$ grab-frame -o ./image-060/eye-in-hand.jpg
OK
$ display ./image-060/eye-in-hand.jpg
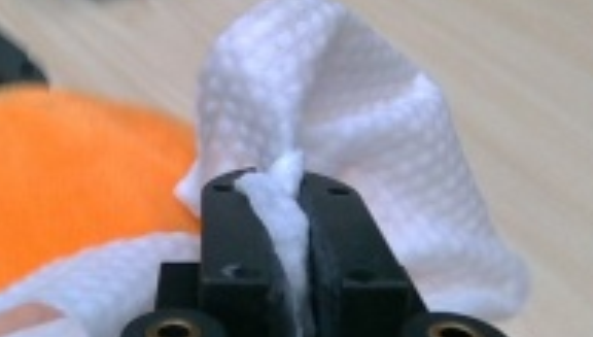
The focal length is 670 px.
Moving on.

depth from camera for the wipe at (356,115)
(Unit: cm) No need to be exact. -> 14
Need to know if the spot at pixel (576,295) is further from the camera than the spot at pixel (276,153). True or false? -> true
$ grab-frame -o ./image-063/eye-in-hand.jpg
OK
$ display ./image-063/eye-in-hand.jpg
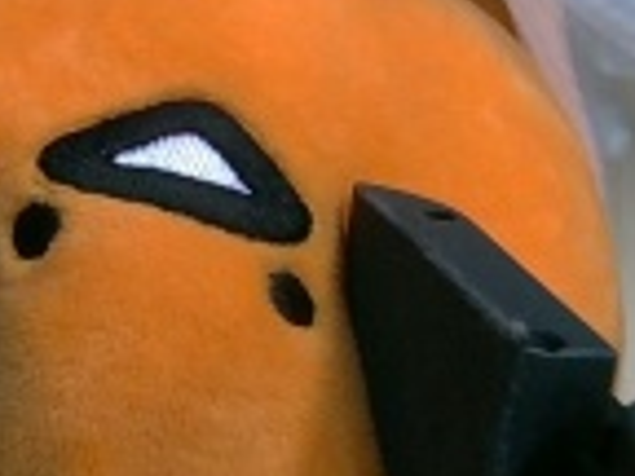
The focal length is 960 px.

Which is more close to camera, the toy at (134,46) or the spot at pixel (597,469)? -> spot at pixel (597,469)
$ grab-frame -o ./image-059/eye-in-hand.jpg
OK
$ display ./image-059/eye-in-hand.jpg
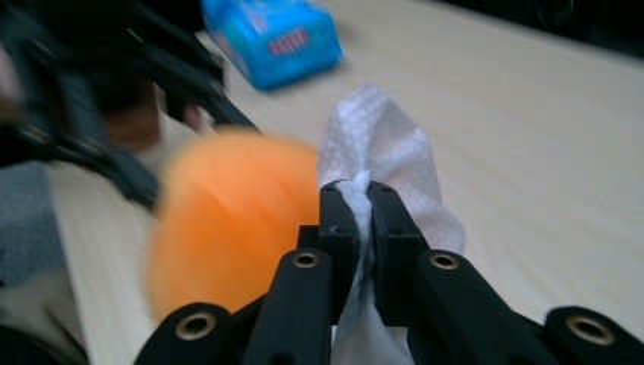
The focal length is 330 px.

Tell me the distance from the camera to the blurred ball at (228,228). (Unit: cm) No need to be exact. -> 11
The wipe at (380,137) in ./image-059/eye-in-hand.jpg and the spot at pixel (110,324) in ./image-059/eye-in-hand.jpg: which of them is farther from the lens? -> spot at pixel (110,324) in ./image-059/eye-in-hand.jpg
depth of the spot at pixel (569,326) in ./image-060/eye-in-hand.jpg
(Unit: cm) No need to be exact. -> 24
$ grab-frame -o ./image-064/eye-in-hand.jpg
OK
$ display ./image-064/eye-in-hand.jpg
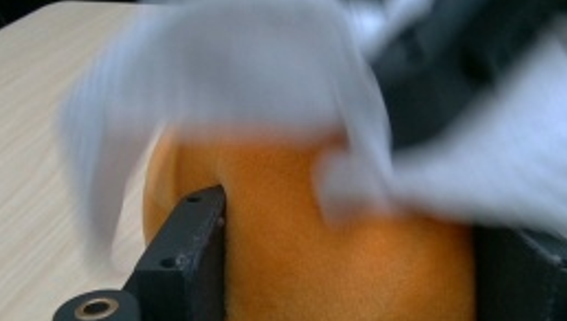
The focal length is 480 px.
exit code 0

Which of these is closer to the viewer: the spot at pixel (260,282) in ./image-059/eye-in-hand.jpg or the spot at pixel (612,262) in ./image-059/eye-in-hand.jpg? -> spot at pixel (260,282) in ./image-059/eye-in-hand.jpg
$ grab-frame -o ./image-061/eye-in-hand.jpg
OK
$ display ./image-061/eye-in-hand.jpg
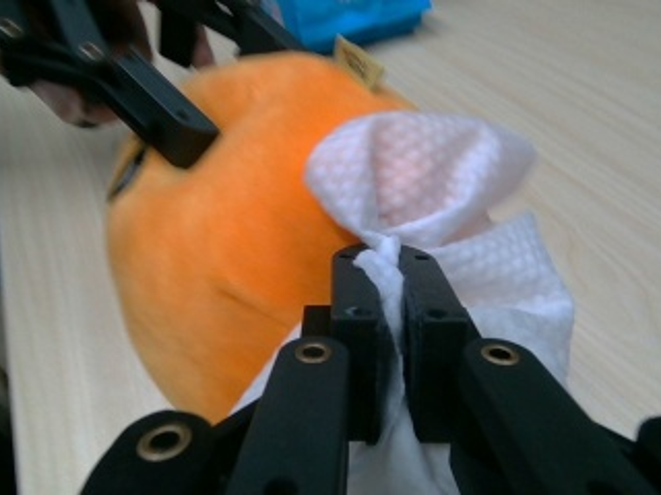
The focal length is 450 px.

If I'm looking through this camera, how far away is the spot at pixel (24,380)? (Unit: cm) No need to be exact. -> 19
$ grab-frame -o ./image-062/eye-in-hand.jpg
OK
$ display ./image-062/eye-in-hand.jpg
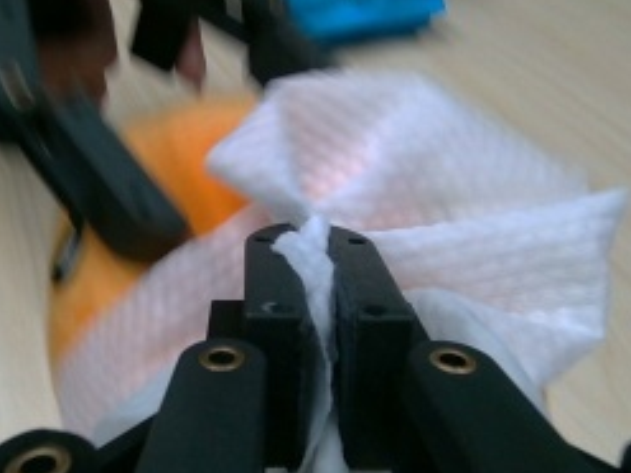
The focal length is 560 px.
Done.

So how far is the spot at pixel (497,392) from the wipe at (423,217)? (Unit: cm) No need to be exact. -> 7
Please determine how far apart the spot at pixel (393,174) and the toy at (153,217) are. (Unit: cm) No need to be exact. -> 6
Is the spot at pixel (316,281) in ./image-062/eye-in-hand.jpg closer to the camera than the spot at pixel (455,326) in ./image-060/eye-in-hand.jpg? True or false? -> false
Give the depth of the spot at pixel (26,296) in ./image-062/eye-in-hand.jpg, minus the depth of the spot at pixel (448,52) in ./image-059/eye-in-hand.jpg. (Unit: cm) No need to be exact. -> -22
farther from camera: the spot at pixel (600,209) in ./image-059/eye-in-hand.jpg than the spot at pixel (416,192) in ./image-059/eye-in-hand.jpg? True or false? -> true
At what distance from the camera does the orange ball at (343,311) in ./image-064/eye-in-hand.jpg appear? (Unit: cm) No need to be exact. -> 8
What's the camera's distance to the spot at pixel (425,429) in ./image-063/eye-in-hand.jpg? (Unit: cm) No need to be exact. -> 9
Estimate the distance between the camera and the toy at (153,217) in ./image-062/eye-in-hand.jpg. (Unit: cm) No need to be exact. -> 9
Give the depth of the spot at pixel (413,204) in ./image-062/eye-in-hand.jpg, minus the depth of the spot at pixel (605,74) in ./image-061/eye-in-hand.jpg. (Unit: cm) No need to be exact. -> -18
